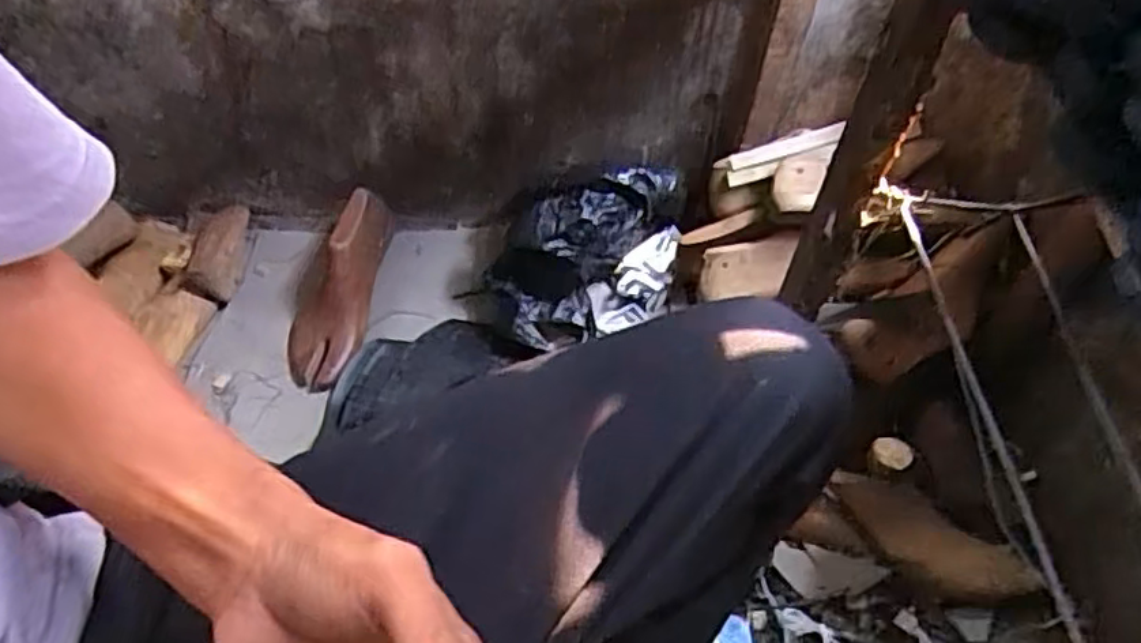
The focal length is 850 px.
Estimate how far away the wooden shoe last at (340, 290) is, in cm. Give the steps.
Edge pixels: (363, 188), (311, 392)
True span ≈ 23.5 cm
Span in pixels = √((363 − 311)² + (392 − 188)²) = 211 px
Depth = focal length × true span ÷ span in pixels = 850 × 23.5 ÷ 211 = 94.7 cm
